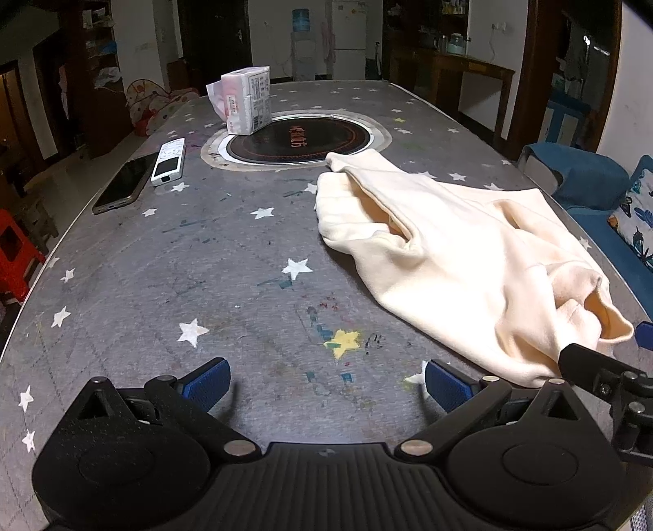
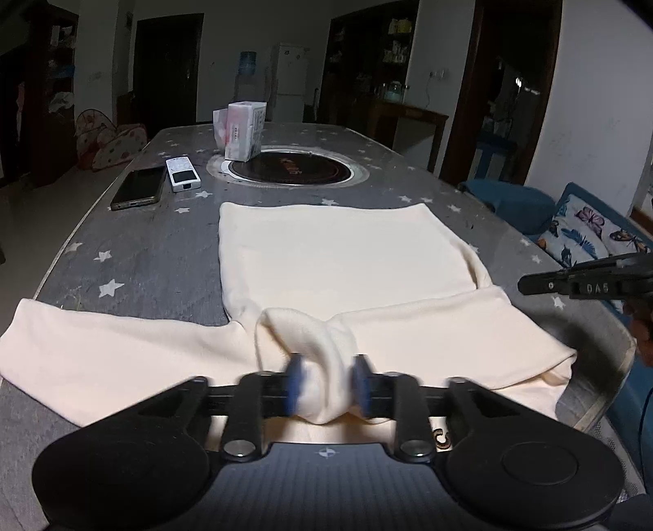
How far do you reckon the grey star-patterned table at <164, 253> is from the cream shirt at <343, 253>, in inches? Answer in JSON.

{"result_in": 7.2}

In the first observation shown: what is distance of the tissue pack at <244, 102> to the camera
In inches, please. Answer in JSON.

{"result_in": 17.0}

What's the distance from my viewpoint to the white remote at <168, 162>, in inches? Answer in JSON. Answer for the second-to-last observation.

{"result_in": 15.0}

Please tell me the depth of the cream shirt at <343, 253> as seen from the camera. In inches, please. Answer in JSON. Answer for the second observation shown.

{"result_in": 11.9}

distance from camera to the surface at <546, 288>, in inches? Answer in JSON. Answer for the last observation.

{"result_in": 8.7}

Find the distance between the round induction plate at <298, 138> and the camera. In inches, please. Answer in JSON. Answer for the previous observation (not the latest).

{"result_in": 17.9}

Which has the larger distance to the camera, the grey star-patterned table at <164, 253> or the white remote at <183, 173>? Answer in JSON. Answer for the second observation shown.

{"result": "white remote"}

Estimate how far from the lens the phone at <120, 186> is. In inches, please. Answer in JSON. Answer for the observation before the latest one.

{"result_in": 14.0}

